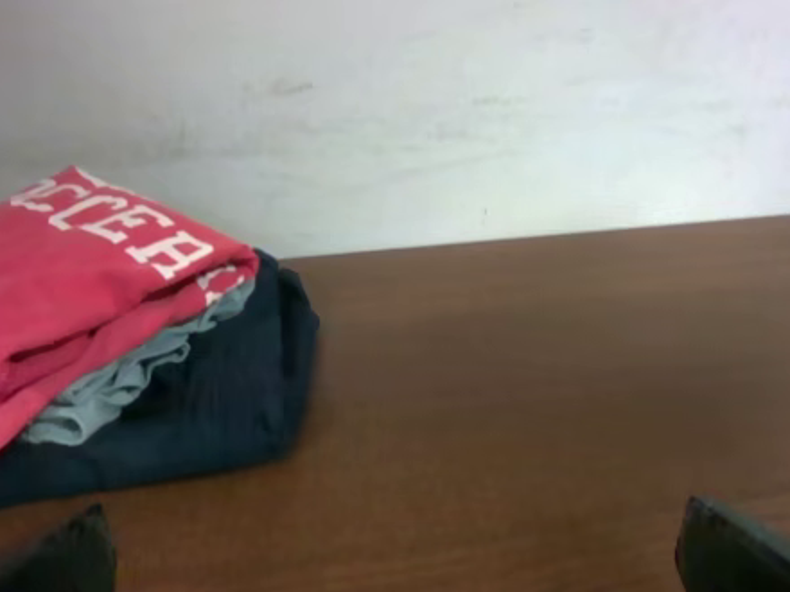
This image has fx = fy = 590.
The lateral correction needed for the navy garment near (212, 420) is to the left.
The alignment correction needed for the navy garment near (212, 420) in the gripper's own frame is 10.8 cm to the left and 12.6 cm down.
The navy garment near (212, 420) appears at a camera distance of 33.7 cm.
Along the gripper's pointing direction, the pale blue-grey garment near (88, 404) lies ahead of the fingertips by 19.5 cm.
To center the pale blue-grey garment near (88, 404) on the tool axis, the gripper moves 17.1 cm to the left and 10.7 cm down.
